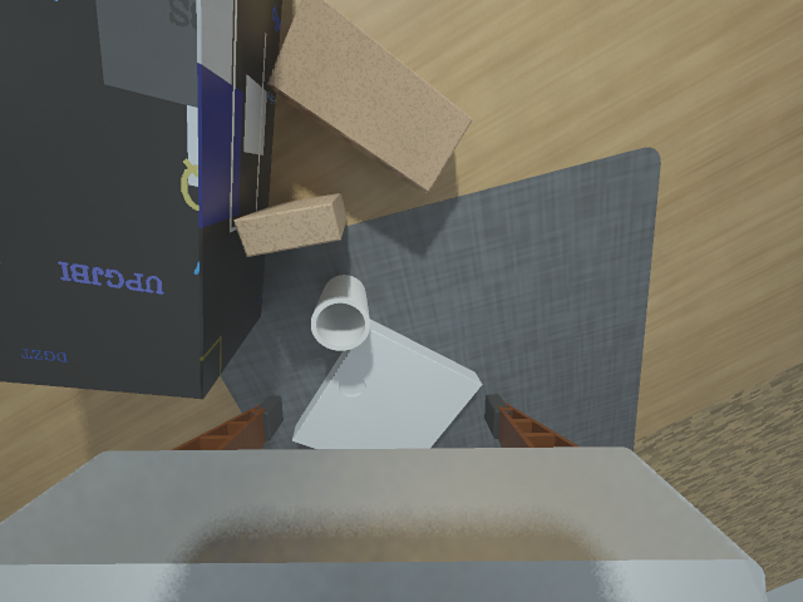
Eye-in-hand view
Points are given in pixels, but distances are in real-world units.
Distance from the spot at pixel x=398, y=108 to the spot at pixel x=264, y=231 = 9 cm
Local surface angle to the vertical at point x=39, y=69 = 90 deg
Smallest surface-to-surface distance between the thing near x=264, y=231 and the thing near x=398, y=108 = 3 cm
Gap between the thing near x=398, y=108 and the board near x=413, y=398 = 9 cm
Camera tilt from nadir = 24 deg
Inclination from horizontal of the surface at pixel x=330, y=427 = 0 deg
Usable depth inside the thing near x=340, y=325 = 4 cm
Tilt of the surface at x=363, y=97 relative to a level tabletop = 0 deg
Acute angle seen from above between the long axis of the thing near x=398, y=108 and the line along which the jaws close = 33 deg
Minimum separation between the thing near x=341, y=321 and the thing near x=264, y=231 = 3 cm
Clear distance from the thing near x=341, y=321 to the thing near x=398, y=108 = 7 cm
